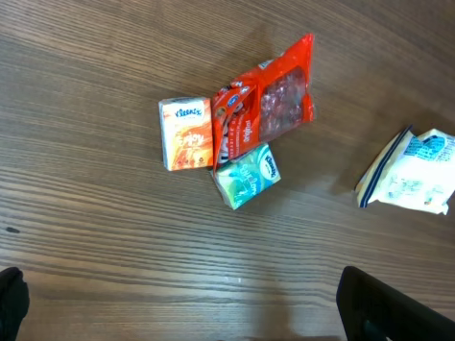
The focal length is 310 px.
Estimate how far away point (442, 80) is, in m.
0.449
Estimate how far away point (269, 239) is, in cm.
43.7
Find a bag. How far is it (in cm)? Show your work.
Position in the image: (418, 171)
Edge pixels: (413, 210), (420, 135)
Span in pixels = sqrt((420 - 413)**2 + (210 - 135)**2) = 75 px
Real span ~ 11.2 cm
Distance = focal length * real span / span in pixels = 310 * 11.2 / 75 = 46.3 cm
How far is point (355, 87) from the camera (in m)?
0.407
